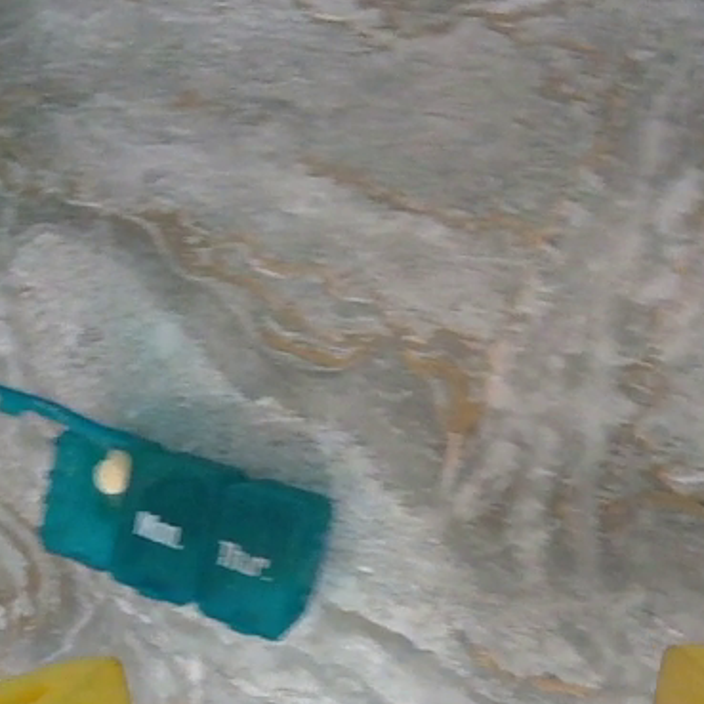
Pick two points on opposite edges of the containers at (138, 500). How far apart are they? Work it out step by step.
Real span ≈ 4.0 cm
Endpoints: (112, 576), (158, 444)
Apparent span = √((158 − 112)² + (576 − 444)²) = 140 px
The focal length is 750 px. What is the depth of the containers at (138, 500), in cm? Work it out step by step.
Distance = focal length × real span ÷ apparent span = 750 × 4.0 ÷ 140 = 21.4 cm
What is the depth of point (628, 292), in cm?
19.5
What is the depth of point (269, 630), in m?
0.202
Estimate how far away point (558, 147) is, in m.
0.199
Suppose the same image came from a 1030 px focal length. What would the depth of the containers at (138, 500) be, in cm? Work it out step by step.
Distance = focal length × real span ÷ apparent span = 1030 × 4.0 ÷ 140 = 29.4 cm
